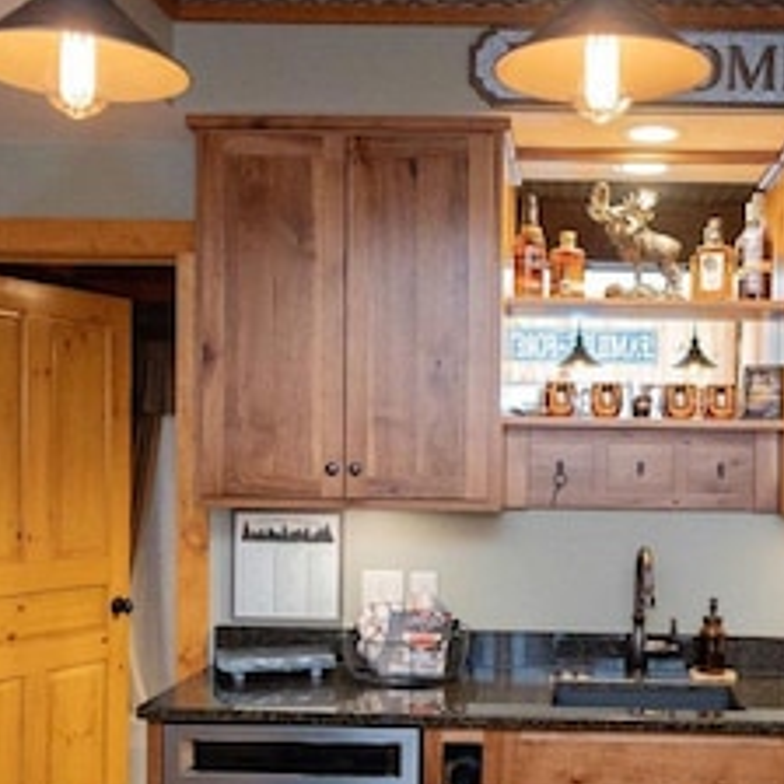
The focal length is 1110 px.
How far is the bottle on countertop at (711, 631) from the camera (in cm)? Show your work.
Endpoints: (711, 597), (709, 673)
Real size: about 22.5 cm
Size in the image = sqrt((711 - 709)^2 + (673 - 597)^2) = 76 px
Depth = focal length * real size / size in the image = 1110 * 22.5 / 76 = 328.6 cm
